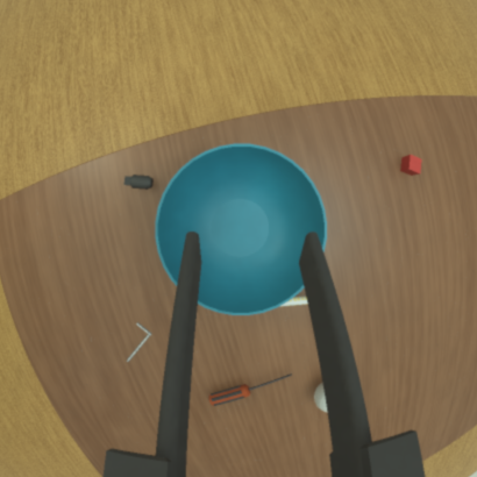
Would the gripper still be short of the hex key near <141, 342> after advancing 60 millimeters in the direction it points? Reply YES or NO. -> YES
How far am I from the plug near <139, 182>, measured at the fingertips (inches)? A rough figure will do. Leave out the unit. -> 10
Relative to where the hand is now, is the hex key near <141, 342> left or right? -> left
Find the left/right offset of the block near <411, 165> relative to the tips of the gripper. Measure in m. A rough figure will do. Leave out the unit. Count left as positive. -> -0.26
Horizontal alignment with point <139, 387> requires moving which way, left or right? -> left
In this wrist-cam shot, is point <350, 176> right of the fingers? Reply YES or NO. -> YES
